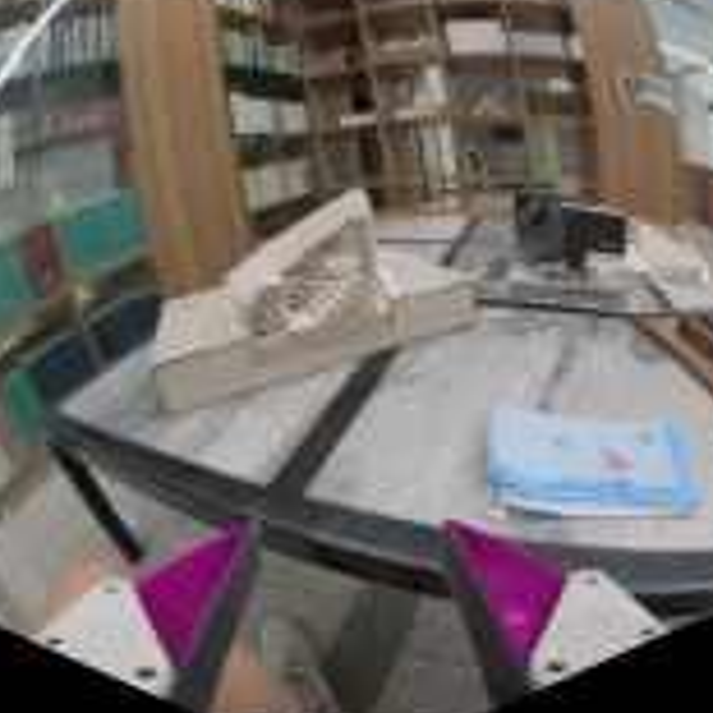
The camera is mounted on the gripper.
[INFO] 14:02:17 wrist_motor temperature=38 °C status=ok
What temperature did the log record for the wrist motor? 38 °C
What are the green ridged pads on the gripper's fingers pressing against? The ridged pads are purple rather than green, and they aren't pressing against anything.
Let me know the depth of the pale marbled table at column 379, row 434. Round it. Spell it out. Nineteen inches.
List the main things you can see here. There is a table, a pale model, a folded cloth, some dark boxy items, bookshelves, books, two gripper fingers, and part of a person's leg and shoe.
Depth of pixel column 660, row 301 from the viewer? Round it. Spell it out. Thirty inches.
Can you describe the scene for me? The view looks over a table in a room that resembles a library or study, with shelves of books and other items behind it. An architectural-looking model and a folded cloth rest on the tabletop, with some dark items further back. Two gripper fingers reach in from the bottom, and part of a person's leg and a shoe can be seen below the table.
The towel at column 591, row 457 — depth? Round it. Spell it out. Fourteen inches.
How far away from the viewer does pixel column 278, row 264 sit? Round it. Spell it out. Twenty-four inches.
